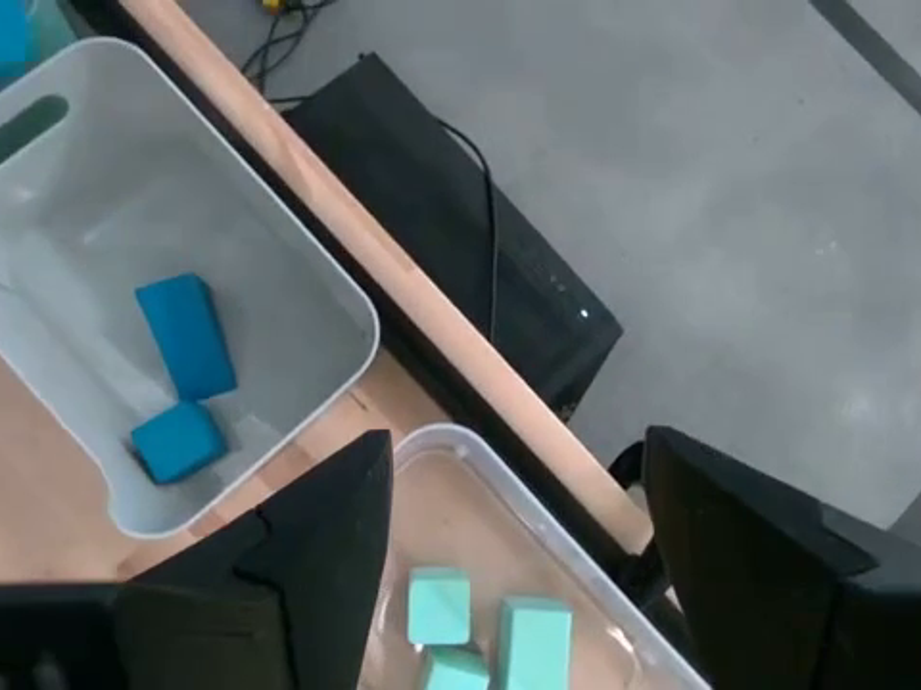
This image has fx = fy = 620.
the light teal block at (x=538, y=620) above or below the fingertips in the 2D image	Below.
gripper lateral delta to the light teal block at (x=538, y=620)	Right by 24 mm.
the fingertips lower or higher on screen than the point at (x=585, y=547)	Higher.
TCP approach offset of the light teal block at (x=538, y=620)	142 mm.
